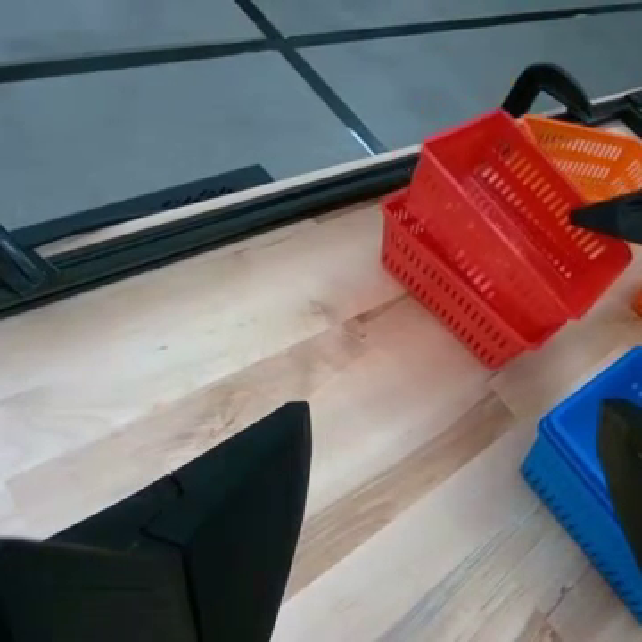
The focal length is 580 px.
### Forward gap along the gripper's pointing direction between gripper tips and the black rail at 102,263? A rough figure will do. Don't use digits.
Two hundred sixty millimetres.

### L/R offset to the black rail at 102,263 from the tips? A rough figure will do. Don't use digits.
Two hundred one millimetres left.

